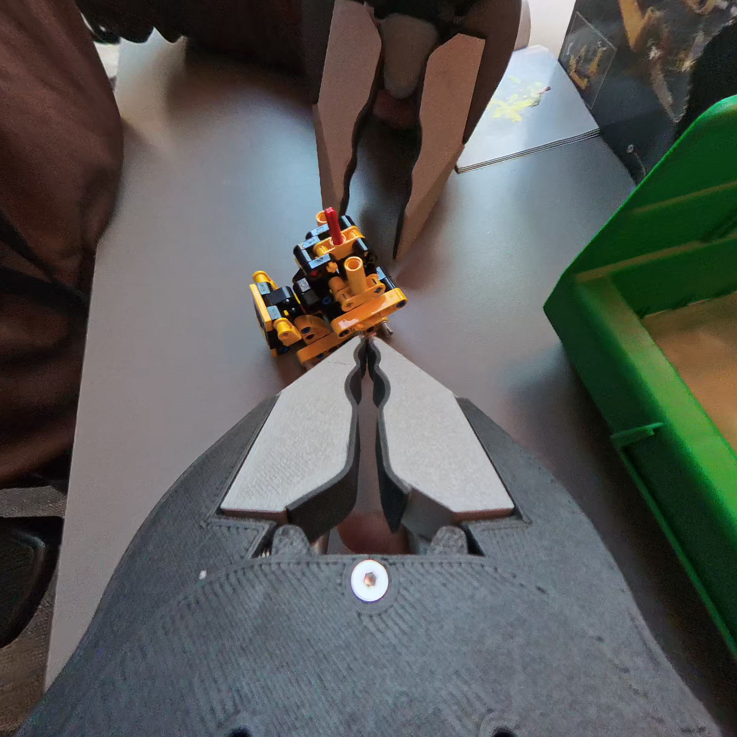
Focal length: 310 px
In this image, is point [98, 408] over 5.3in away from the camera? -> Yes.
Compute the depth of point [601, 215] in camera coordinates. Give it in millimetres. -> 192mm.
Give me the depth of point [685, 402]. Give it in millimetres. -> 100mm.
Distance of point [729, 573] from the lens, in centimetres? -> 9.1cm.
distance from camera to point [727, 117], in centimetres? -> 7.7cm.
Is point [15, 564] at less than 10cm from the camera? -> No.
